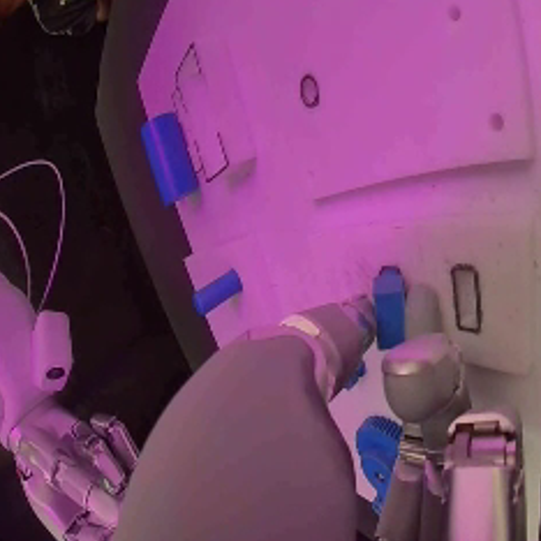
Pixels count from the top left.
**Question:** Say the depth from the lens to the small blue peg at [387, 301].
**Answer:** approx. 12.8 cm

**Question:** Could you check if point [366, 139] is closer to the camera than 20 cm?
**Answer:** yes

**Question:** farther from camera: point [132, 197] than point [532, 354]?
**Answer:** yes

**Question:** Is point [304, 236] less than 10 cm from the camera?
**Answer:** no

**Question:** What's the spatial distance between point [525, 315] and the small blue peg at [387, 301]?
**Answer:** approx. 5.8 cm

